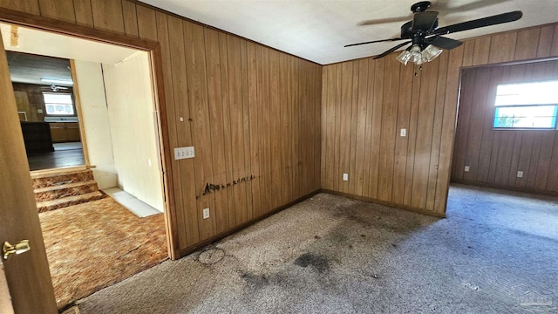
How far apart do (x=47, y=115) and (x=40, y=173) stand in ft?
22.6

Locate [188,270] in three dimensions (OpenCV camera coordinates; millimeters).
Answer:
(-885, 1116, 2217)

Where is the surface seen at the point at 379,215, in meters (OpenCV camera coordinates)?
(1.54, 0.89, 3.46)

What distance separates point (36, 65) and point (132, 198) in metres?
4.14

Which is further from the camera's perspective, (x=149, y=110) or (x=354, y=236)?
(x=149, y=110)

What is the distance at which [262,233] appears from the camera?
9.66 ft

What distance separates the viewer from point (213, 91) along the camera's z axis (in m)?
2.57

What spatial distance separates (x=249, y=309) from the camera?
175 cm

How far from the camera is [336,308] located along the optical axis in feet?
5.72

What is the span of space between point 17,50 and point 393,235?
19.8ft

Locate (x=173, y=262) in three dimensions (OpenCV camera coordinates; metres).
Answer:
(-1.10, 1.10, 2.34)

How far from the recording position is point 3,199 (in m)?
0.84

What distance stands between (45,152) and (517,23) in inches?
451

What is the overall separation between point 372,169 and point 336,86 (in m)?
1.60

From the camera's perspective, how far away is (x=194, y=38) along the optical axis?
2.36 meters

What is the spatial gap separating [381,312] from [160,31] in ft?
9.93

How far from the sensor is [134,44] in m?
1.96

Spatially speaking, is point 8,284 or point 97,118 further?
point 97,118

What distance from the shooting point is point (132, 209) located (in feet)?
12.6

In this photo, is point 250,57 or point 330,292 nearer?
point 330,292

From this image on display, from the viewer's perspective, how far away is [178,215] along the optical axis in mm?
2391

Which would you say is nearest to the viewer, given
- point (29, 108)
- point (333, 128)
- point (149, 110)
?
point (149, 110)

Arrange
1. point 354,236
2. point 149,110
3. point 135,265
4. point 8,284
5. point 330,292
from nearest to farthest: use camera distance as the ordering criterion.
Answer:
point 8,284
point 330,292
point 135,265
point 354,236
point 149,110
